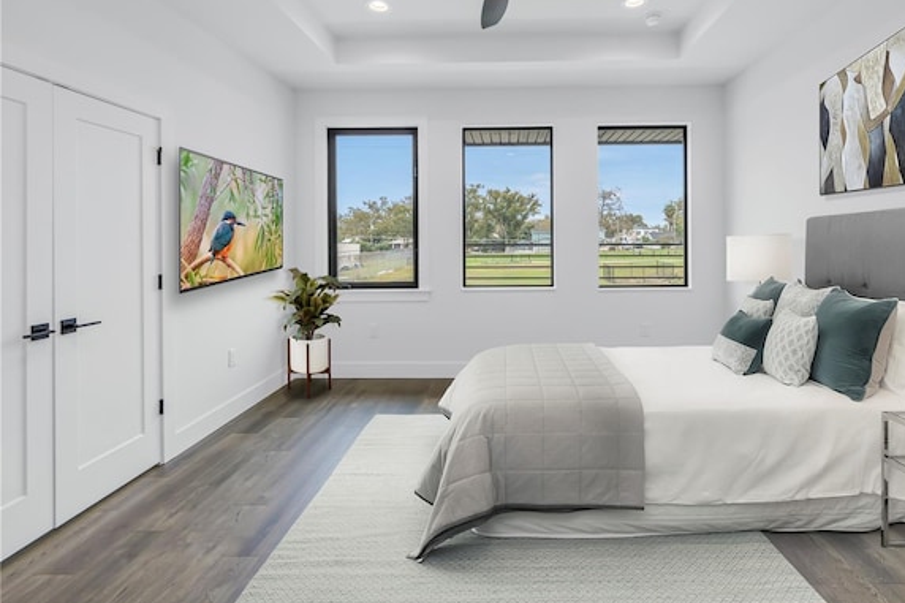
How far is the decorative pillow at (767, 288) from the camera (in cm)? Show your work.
Edge pixels: (756, 286), (780, 297)
True size: about 15.9 cm
Size in the image = sqrt((780 - 756)^2 + (297 - 286)^2) = 26 px
Focal length: about 560 px
Distance = focal length * true size / size in the image = 560 * 15.9 / 26 = 342.5 cm
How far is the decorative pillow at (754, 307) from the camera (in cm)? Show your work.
Edge pixels: (739, 305), (773, 310)
True size: about 19.2 cm
Size in the image = sqrt((773 - 739)^2 + (310 - 305)^2) = 34 px
Distance = focal length * true size / size in the image = 560 * 19.2 / 34 = 316.2 cm
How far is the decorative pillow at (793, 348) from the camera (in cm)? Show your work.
Edge pixels: (797, 313), (781, 383)
True size: about 33.3 cm
Size in the image = sqrt((797 - 781)^2 + (383 - 313)^2) = 72 px
Distance = focal length * true size / size in the image = 560 * 33.3 / 72 = 259.0 cm
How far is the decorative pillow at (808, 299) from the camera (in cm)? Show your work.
Edge pixels: (773, 316), (836, 286)
True size: about 36.9 cm
Size in the image = sqrt((836 - 773)^2 + (316 - 286)^2) = 70 px
Distance = focal length * true size / size in the image = 560 * 36.9 / 70 = 295.2 cm
